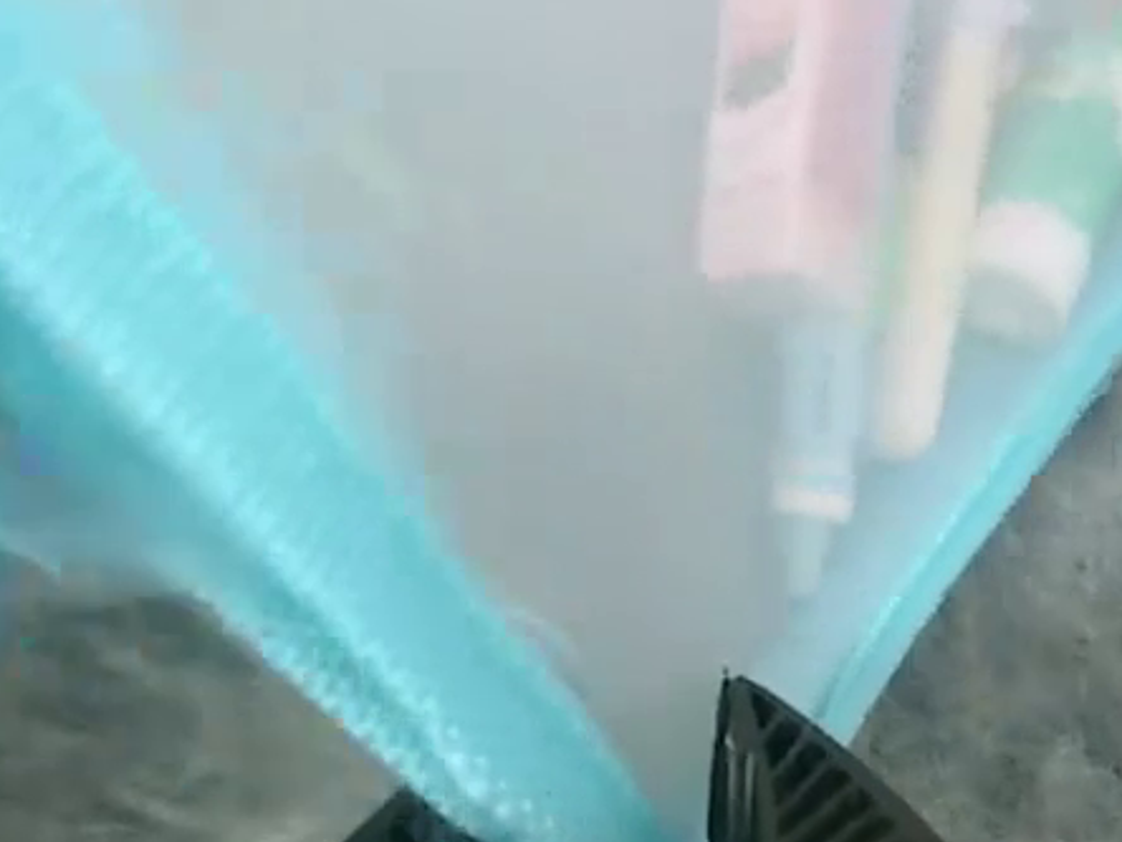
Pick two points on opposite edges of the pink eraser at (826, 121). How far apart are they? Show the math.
Physical span ~ 3.0 cm
Opposite edges: (712, 108), (893, 129)
Span in the image = sqrt((893 - 712)**2 + (129 - 108)**2) = 182 px
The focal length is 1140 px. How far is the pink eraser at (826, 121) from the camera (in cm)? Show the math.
Depth = focal length * physical span / span in the image = 1140 * 3.0 / 182 = 18.8 cm
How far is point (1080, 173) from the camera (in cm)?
19.7
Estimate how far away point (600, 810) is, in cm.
11.7
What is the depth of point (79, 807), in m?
0.184
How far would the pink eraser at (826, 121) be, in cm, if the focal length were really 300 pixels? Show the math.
Depth = focal length * physical span / span in the image = 300 * 3.0 / 182 = 4.9 cm
